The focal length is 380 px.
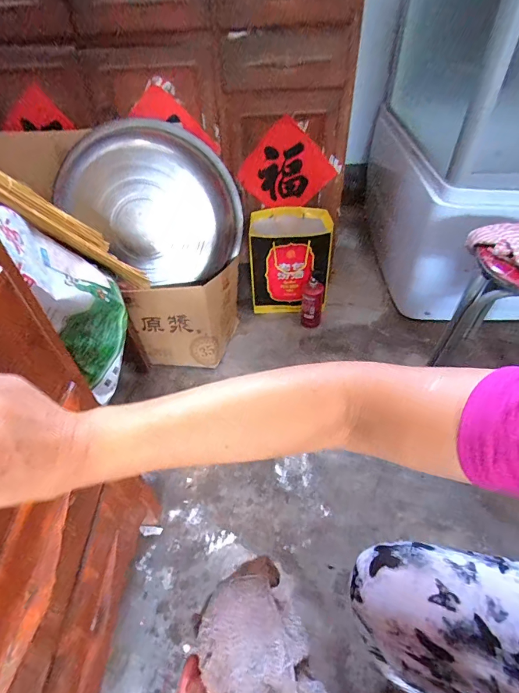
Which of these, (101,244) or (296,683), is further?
(101,244)

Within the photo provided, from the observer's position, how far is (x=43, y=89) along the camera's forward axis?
98.4 centimetres

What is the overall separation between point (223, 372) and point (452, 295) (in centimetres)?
74.9

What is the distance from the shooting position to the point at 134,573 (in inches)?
31.93

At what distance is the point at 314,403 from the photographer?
1.019 ft

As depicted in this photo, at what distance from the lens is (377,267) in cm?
129.1

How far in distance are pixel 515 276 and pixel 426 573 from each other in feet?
1.93

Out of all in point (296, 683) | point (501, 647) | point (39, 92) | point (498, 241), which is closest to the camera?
point (296, 683)

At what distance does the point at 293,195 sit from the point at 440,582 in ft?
3.59

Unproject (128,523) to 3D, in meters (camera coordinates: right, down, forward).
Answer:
(-0.295, 0.401, 0.857)

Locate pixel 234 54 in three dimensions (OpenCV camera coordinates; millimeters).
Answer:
(-62, -731, 950)

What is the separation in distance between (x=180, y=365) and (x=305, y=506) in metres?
0.55

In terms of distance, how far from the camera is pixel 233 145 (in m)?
1.17

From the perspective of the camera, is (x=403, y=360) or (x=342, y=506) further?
(x=403, y=360)

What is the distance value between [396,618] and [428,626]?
0.03m

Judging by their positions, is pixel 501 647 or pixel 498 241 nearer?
pixel 501 647

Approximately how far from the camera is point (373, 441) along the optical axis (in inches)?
11.90

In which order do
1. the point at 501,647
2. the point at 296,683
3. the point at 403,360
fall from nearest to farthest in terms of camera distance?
the point at 296,683 < the point at 501,647 < the point at 403,360

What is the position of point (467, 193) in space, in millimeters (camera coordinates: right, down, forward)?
(535, -392, 974)

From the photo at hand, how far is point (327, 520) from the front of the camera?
88.0 cm

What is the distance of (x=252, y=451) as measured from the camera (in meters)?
0.32

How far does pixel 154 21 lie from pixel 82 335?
770mm

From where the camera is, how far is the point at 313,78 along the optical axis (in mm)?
1034
